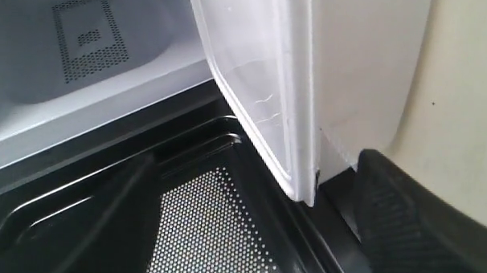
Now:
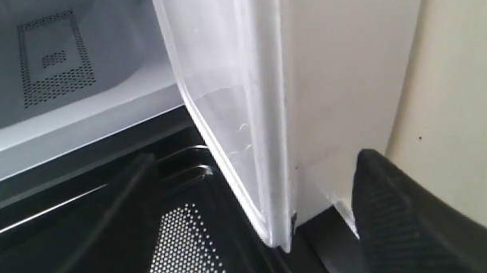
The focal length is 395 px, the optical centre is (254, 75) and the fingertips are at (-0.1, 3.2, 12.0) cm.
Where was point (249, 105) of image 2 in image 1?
[279, 74]
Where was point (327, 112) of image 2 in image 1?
[349, 79]
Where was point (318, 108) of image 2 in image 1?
[341, 76]
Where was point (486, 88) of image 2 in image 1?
out of view
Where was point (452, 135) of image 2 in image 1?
[463, 99]
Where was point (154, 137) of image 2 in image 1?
[185, 109]
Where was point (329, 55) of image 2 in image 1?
[352, 28]
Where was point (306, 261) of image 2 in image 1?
[327, 215]
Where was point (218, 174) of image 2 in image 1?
[246, 141]
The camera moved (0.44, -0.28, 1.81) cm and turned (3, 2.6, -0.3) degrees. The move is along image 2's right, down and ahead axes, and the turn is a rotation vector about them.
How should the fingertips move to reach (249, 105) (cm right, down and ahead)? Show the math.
In image 1: (279, 74)
Lens distortion: small
With the camera's turn undone = (279, 74) rotated by (-3, -2.6, 0.3) degrees = (261, 95)
Shift in x = 261 - 249 = 12 px
Pixels from centre = 261 - 254 = 7 px
Depth = (focal length * move right - pixels from centre * move ahead) / shift = (395 * 0.44 - 7 * 1.81) / 12 = (173.8 - 12.67) / 12 = 161.13 / 12 = 13.4 cm
Right of the camera = (x - centre x) * depth / focal length = (249 - 254) * 13.4 / 395 = -0.2 cm
Down from the camera = (y - centre y) * depth / focal length = (105 - 75) * 13.4 / 395 = 1.0 cm
From the fingertips = (right, down, depth) - fingertips = (-0.2, 1.0, 13.4) - (-0.1, 3.2, 12.0) = (-0.1, -2.2, 1.4) cm
Between the fingers? no
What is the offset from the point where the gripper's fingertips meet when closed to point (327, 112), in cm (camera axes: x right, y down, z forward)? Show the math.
In image 1: (349, 79)
Lens distortion: small
With the camera's turn undone = (349, 79) rotated by (-3, -2.6, 0.3) degrees = (330, 100)
Shift in y = 100 - 112 = -12 px
Pixels from centre = 100 - 75 = 25 px
Depth = (focal length * move down - pixels from centre * move ahead) / shift = (395 * (-0.28) - 25 * 1.81) / (-12) = (-110.6 - 45.25) / (-12) = -155.85 / (-12) = 13.0 cm
Right of the camera = (x - centre x) * depth / focal length = (327 - 254) * 13.0 / 395 = 2.4 cm
Down from the camera = (y - centre y) * depth / focal length = (112 - 75) * 13.0 / 395 = 1.2 cm
From the fingertips = (right, down, depth) - fingertips = (2.4, 1.2, 13.0) - (-0.1, 3.2, 12.0) = (2.5, -2.0, 1.0) cm
Between the fingers? no
